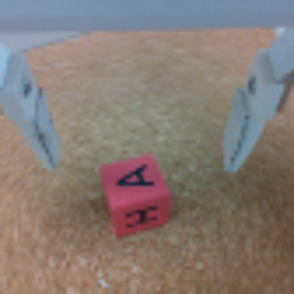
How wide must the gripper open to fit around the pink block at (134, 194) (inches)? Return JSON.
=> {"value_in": 1.2}
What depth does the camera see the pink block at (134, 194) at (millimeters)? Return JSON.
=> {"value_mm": 202}
